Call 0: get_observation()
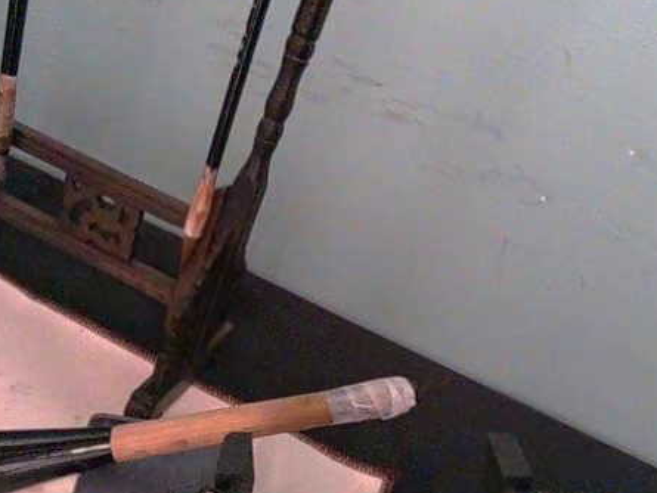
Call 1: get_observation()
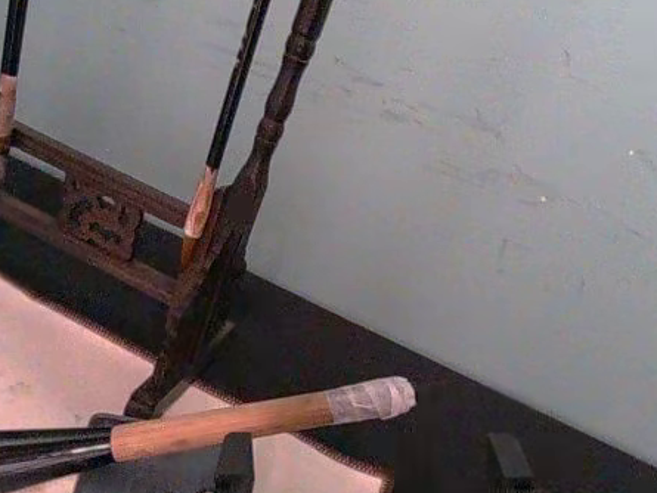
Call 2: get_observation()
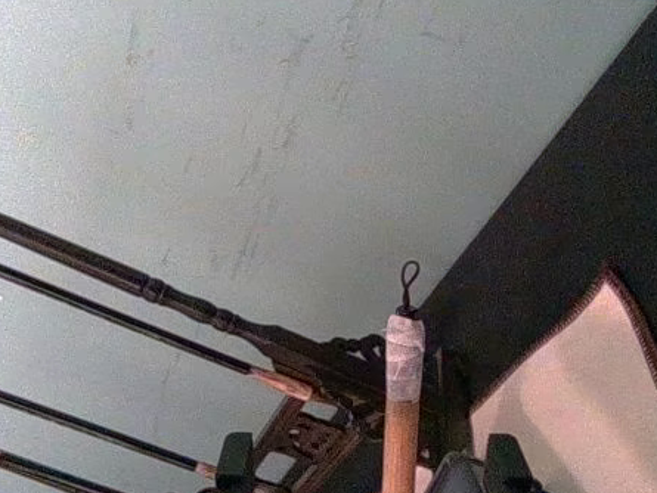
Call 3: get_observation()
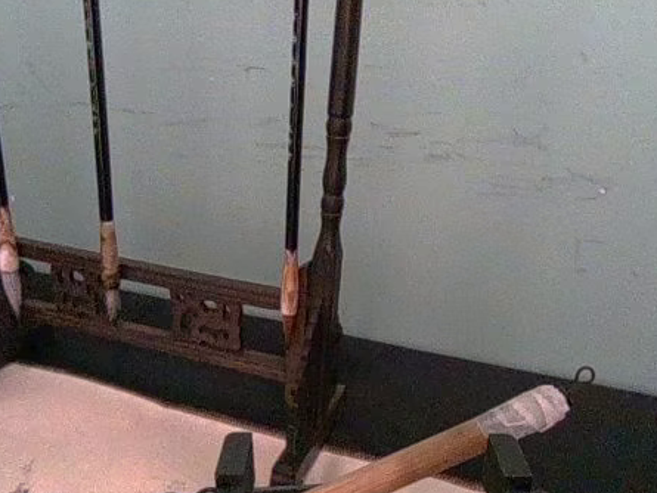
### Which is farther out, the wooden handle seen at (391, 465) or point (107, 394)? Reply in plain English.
Point (107, 394) is more distant.

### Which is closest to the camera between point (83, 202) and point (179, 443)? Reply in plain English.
Point (179, 443) is nearer.

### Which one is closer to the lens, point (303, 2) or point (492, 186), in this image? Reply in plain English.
Point (303, 2) is closer to the camera.

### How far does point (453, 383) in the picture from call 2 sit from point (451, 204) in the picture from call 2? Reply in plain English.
Estimated: 14.8 centimetres.

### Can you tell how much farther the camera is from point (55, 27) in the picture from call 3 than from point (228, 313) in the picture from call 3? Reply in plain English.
by 16.8 centimetres

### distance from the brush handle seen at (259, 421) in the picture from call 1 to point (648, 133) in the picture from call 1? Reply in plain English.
About 31.8 centimetres apart.

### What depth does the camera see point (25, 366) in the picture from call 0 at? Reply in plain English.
Depth: 32.1 centimetres.

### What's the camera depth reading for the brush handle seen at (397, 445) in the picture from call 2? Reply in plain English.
It's roughly 22.5 centimetres from the lens.

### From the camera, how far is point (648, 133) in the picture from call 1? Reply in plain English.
The camera is 37.7 centimetres from point (648, 133) in the picture from call 1.

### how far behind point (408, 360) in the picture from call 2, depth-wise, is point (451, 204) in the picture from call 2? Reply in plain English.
Point (451, 204) in the picture from call 2 is farther by 23.7 centimetres.

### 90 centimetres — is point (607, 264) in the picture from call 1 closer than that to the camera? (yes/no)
Yes

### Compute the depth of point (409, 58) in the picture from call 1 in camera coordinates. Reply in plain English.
Around 40.7 centimetres.

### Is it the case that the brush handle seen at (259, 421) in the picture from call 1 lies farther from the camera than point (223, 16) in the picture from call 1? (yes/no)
No

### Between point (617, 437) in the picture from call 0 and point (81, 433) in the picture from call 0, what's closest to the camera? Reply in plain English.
That's point (81, 433) in the picture from call 0.

